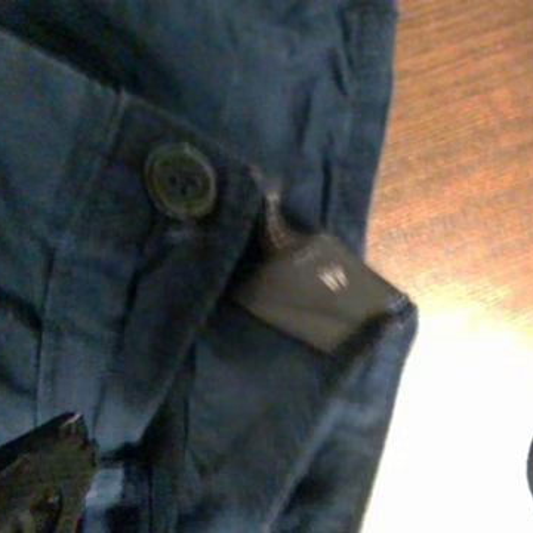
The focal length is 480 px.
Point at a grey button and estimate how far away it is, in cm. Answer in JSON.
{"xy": [181, 172], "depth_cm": 16.3}
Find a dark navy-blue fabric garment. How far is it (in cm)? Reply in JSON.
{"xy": [39, 308], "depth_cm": 15.8}
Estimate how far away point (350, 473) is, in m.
0.184
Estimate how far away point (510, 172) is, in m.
0.192
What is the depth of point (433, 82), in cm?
18.3
